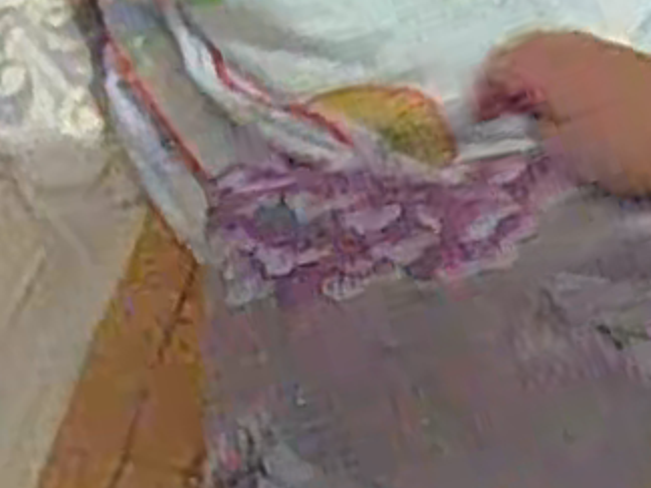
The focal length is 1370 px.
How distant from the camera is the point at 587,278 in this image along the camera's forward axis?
547 millimetres

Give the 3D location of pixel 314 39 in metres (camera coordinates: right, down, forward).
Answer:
(-0.006, -0.108, 0.722)

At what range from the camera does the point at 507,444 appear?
1.692 ft

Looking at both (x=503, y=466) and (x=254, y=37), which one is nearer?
(x=503, y=466)

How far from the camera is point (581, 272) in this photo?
0.549 metres

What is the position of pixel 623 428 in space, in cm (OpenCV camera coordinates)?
(11.2, 6.9, 51.5)

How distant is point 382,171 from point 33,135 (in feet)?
0.740

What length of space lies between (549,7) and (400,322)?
244 millimetres

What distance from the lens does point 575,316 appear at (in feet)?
1.766

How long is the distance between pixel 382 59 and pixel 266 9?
0.220 ft

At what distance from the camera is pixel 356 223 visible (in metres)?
0.599

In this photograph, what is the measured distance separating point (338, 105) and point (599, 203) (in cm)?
18.6

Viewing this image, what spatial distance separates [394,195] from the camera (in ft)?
2.006

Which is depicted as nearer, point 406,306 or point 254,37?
point 406,306

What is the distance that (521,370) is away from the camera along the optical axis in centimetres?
52.9

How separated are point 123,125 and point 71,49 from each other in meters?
0.065

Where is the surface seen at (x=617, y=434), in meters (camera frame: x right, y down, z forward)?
(0.109, 0.071, 0.514)

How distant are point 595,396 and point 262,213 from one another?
0.596 ft

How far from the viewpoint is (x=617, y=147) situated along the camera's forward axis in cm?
58.3

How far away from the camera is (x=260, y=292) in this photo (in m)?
0.585
